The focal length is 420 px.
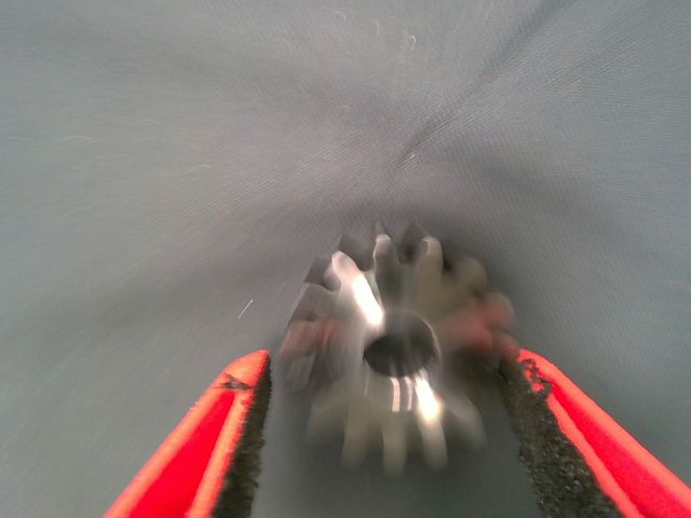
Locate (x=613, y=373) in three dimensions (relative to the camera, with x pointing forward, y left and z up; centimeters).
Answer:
(13.4, -8.6, -4.0)

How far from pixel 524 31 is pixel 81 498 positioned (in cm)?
20.0

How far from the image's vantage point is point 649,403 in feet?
0.45

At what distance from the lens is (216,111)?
0.12 m

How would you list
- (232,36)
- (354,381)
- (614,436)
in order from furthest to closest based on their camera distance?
(232,36) > (354,381) > (614,436)

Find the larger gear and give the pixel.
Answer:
(393, 344)

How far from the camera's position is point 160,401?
133 mm

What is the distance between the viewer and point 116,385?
132 mm

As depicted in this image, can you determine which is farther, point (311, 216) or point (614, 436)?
point (311, 216)

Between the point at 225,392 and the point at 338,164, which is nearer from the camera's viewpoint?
the point at 225,392

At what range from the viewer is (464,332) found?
0.308ft

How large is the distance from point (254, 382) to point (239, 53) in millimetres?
90

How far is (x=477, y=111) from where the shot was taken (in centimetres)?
11.9

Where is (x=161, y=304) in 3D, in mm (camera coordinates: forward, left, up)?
(128, 59, -16)

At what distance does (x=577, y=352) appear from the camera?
133mm

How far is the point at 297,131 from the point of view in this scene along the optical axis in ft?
0.39

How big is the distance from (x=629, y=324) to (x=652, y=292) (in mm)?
12

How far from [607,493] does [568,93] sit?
0.335ft
